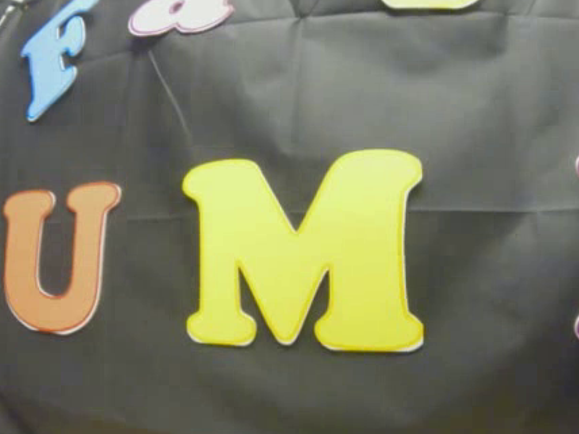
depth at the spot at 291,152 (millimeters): 614
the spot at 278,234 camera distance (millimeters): 600
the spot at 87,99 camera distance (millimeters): 733
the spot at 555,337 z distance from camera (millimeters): 472
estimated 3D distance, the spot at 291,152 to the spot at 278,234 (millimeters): 135
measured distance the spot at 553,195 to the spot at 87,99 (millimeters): 803
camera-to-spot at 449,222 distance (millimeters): 535
